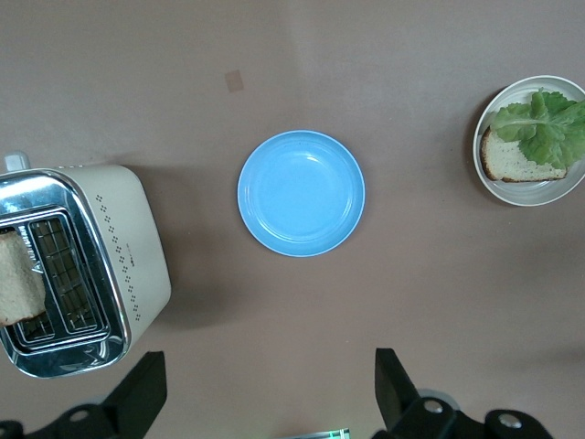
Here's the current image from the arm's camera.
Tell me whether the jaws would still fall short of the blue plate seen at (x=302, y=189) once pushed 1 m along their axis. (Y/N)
N.

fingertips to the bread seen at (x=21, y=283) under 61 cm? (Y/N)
Y.

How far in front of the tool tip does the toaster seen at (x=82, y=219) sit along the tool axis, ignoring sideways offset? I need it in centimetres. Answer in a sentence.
The approach-axis offset between the TCP and the toaster seen at (x=82, y=219) is 23.4 cm.

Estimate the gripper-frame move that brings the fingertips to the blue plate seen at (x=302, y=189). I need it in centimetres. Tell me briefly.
Go 2.0 cm right, 8.0 cm up and 41.2 cm forward.

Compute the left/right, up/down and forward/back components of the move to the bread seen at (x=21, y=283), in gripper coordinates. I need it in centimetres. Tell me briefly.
Go 30.4 cm left, 2.8 cm down and 23.6 cm forward.

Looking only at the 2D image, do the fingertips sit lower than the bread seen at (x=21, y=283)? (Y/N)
Y.

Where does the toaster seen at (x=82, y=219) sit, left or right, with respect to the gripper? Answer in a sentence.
With the gripper as reference, the toaster seen at (x=82, y=219) sits to the left.

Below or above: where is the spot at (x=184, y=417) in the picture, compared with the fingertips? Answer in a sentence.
In the picture, the spot at (x=184, y=417) is below the fingertips.

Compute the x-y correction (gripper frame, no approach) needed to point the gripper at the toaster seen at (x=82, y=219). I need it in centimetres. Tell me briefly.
You'd move 22.8 cm left and 4.6 cm up.

